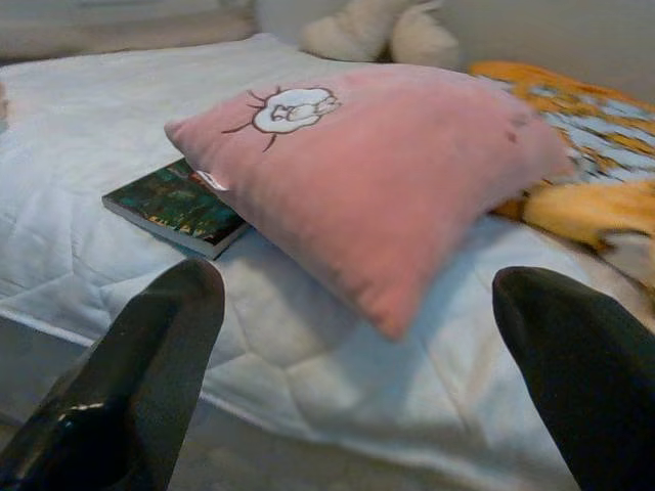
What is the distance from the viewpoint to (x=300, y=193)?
27.5 cm

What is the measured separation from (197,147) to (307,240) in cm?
14.6

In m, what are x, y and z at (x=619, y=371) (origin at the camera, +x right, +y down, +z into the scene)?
(0.045, 0.020, 0.064)

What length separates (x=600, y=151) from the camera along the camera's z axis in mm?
650

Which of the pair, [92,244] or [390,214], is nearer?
[390,214]

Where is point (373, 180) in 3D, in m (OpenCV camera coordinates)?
(0.029, -0.041, 0.271)

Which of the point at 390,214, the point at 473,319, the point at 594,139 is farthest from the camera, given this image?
the point at 594,139

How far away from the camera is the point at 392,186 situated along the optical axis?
0.273 metres

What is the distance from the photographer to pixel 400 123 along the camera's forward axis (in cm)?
30.3

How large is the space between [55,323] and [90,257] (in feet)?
0.237

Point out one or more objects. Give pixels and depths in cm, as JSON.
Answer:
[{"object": "pink pillow", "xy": [379, 173], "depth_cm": 27.5}]

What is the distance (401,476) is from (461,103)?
11.41 inches

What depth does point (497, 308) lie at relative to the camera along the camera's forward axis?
0.104 meters

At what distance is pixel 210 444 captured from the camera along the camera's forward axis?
0.370 m

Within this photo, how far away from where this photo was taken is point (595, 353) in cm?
6.9

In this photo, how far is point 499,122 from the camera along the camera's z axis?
0.345 m

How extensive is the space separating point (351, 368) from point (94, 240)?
0.269 m

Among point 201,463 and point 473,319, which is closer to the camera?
point 473,319
